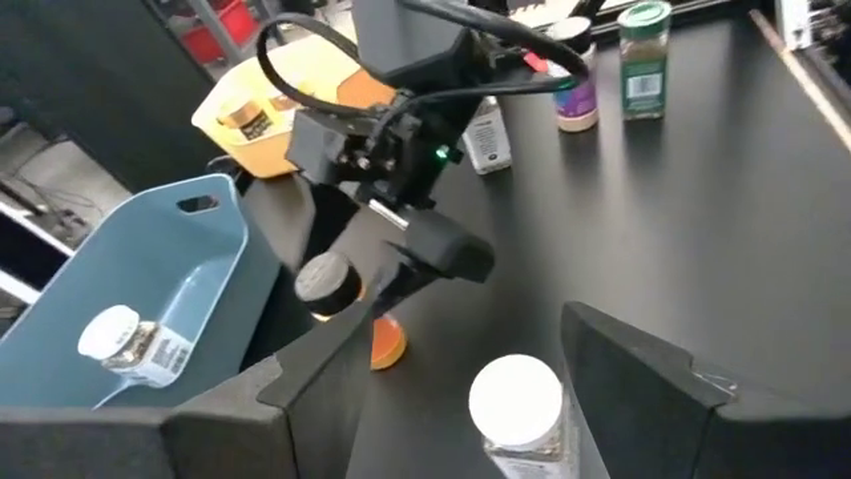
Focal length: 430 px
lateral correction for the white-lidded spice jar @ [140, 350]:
Left
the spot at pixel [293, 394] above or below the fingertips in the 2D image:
Below
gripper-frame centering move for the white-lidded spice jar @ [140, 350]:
Left: 263 millimeters and down: 159 millimeters
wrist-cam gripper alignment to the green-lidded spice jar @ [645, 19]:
Right: 191 millimeters and up: 117 millimeters
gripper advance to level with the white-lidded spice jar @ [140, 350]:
219 millimeters
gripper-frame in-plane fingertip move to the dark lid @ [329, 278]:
Left: 83 millimeters and down: 73 millimeters
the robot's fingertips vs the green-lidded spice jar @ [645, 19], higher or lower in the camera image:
Lower
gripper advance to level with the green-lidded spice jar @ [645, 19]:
350 millimeters
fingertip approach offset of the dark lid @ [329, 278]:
185 millimeters
